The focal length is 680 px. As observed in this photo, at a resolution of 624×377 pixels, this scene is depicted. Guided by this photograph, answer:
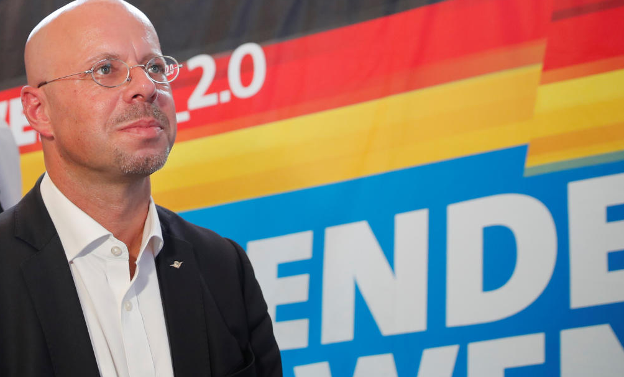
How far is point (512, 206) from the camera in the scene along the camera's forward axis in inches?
101

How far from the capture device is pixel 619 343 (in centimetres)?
245

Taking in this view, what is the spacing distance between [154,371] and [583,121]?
1945 mm

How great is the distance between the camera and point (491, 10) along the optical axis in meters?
2.65

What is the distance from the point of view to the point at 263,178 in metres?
2.74

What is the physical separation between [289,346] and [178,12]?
1.43 meters

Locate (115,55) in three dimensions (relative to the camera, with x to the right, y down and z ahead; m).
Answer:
(-0.38, -0.26, 1.35)

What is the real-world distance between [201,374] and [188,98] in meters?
1.73

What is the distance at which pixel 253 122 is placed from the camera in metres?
2.77

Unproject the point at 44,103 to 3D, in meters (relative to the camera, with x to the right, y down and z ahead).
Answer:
(-0.54, -0.17, 1.41)

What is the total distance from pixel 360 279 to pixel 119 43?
1544 millimetres

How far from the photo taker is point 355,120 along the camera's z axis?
2.69 metres

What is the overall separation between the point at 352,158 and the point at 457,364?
2.92 ft

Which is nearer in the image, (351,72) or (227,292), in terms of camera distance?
(227,292)

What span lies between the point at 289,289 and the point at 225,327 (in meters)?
1.31

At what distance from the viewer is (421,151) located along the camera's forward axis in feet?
8.69

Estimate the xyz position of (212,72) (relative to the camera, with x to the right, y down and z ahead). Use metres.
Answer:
(-0.41, -0.47, 2.80)

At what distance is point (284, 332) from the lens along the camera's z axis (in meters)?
2.67

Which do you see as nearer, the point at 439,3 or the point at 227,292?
the point at 227,292

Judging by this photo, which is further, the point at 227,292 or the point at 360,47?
the point at 360,47

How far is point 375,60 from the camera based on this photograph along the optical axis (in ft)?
8.87
